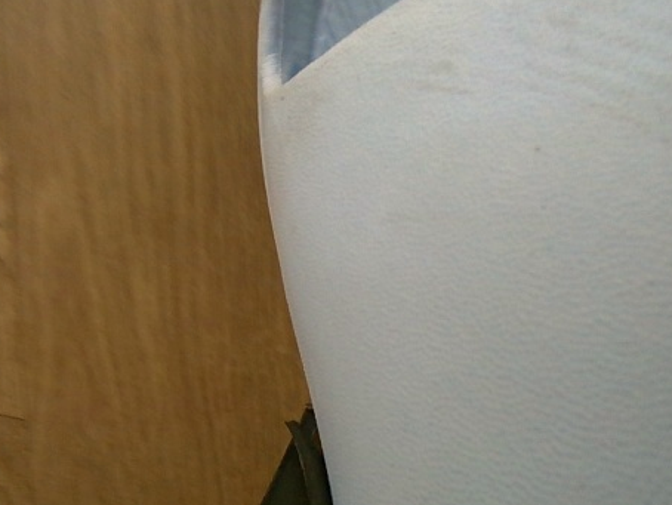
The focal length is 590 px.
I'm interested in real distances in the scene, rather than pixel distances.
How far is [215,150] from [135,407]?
3.26 inches

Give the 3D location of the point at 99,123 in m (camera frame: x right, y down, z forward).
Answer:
(-0.063, -0.034, 0.156)

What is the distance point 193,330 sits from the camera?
16.4cm

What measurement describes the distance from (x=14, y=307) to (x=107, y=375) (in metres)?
0.036

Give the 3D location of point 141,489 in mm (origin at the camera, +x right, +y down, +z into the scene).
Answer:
(-63, 76, 180)

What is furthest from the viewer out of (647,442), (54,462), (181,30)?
(54,462)

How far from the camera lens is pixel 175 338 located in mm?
166

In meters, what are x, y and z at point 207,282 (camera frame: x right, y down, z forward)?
(-0.035, 0.008, 0.160)

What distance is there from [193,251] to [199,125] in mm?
33

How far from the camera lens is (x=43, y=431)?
0.183 meters

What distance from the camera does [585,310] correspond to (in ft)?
0.221

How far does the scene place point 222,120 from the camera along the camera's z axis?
14.9 centimetres

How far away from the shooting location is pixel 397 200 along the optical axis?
65 mm

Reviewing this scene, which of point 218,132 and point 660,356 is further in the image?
point 218,132

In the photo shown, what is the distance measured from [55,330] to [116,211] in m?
0.045

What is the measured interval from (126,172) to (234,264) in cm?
3.8

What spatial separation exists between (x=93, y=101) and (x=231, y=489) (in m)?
0.119

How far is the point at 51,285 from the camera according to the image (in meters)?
0.170

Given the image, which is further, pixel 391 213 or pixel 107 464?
pixel 107 464

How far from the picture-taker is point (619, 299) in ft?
0.220

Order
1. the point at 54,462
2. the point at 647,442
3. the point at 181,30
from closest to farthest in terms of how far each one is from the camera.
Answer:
the point at 647,442 < the point at 181,30 < the point at 54,462

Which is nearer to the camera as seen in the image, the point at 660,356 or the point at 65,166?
the point at 660,356

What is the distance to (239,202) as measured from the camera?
0.153 m
